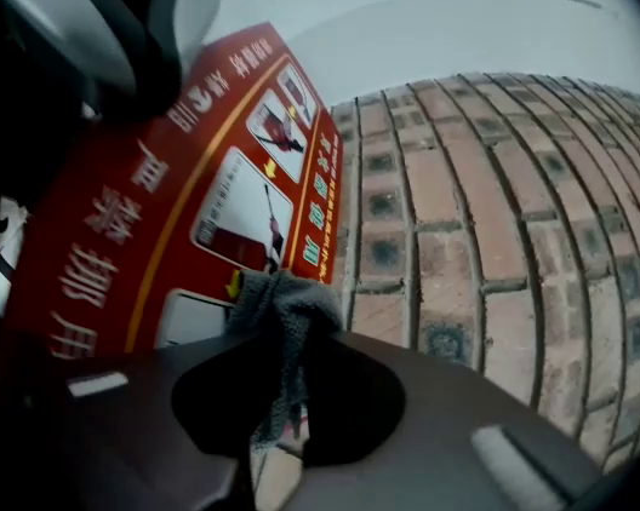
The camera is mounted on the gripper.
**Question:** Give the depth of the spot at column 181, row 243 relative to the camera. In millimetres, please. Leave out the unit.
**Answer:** 63

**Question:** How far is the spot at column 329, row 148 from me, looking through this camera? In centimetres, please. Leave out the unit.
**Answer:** 20.9

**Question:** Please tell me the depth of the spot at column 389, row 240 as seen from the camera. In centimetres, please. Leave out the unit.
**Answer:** 19.5

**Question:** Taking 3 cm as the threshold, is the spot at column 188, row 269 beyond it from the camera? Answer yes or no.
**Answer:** Yes

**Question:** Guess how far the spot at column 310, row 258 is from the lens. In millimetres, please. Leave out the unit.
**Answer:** 153

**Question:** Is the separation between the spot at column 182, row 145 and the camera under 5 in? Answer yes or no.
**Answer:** Yes

